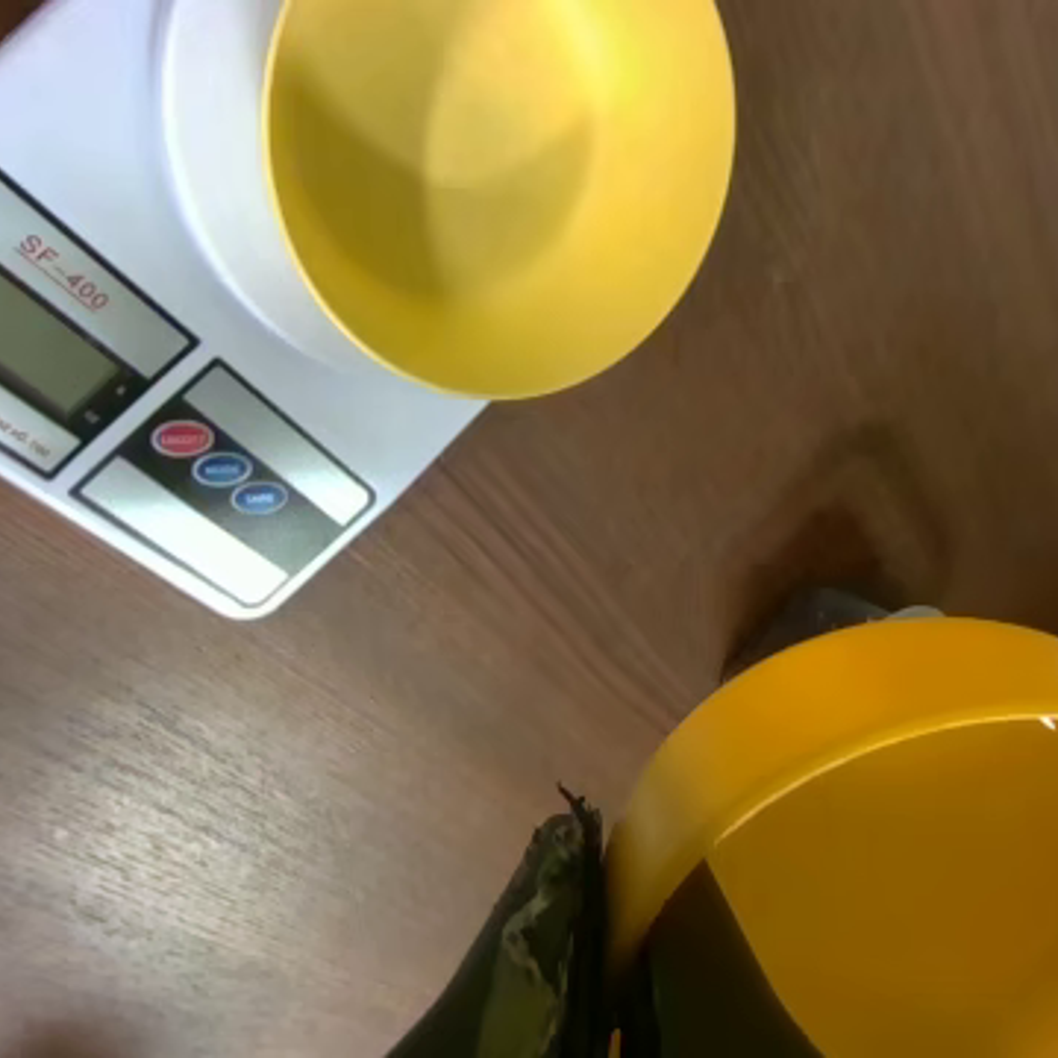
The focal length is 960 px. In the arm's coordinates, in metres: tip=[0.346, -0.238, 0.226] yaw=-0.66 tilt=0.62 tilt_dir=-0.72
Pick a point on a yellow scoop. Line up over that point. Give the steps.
Yellow scoop: at (1033, 877)
Where the gripper would land: (156, 336)
Offset right in the image ≈ 0.049 m
Offset up in the image ≈ -0.018 m
Image right, in the arm's axes = (cos(yaw), sin(yaw)) = (cos(-0.66), sin(-0.66)) = (0.790, -0.613)
Image up, in the arm's axes = (-sin(yaw), cos(yaw)) = (0.613, 0.790)
Move = offset right × image right + offset up × image up = 0.049 × (0.790, -0.613) + (-0.018) × (0.613, 0.790) = (0.028, -0.044) m
Goal = tip + move = (0.346, -0.238) + (0.028, -0.044) = (0.374, -0.282) m
Length of the move = √(0.028² + (-0.044)²) = 0.052 m
Already lined up (within 0.02 m)? 0.052 ≥ 0.02, so no
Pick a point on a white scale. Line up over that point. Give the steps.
White scale: at (39, 283)
Where the gripper would land: (156, 336)
Offset right in the image ≈ -0.023 m
Offset up in the image ≈ 0.017 m
Image right, in the arm's axes = (cos(yaw), sin(yaw)) = (cos(-0.66), sin(-0.66)) = (0.790, -0.613)
Image up, in the arm's axes = (-sin(yaw), cos(yaw)) = (0.613, 0.790)
Move = offset right × image right + offset up × image up = -0.023 × (0.790, -0.613) + 0.017 × (0.613, 0.790) = (-0.008, 0.028) m
Goal = tip + move = (0.346, -0.238) + (-0.008, 0.028) = (0.338, -0.210) m
Length of the move = √((-0.008)² + 0.028²) = 0.029 m
Already lined up (within 0.02 m)? 0.029 ≥ 0.02, so no
